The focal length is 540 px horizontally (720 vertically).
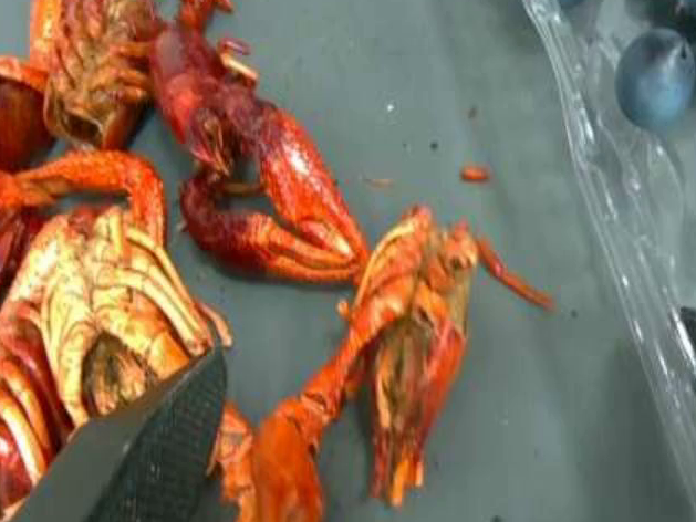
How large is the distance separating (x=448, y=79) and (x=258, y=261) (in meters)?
0.078

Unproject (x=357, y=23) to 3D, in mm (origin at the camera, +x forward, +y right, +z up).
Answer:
(201, 4, 65)

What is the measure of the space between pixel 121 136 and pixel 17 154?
3.3 centimetres

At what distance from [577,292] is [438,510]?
0.181 feet

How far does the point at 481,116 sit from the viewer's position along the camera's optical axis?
168 millimetres

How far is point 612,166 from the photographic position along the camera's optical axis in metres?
0.148

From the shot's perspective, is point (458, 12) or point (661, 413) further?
point (458, 12)

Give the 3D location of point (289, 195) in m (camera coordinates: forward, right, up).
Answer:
(0.146, -0.015, 0.013)

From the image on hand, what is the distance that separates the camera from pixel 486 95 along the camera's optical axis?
171 mm

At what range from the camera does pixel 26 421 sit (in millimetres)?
131

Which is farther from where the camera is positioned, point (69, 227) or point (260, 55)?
point (260, 55)

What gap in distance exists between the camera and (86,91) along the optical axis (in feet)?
0.594

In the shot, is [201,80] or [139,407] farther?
[201,80]

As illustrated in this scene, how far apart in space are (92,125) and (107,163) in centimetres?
2.1

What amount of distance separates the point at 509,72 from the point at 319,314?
8.6cm

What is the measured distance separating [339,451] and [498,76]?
10.4 cm

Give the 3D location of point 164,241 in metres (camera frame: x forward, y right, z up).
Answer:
(0.168, -0.055, 0.004)

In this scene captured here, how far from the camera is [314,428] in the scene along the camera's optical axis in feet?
0.416

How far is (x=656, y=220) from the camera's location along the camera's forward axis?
5.42 inches

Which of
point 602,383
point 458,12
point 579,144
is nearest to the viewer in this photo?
point 602,383

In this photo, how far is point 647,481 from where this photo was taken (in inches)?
4.38

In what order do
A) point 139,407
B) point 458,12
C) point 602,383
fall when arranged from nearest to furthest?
point 139,407 → point 602,383 → point 458,12

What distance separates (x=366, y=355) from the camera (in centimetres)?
12.3
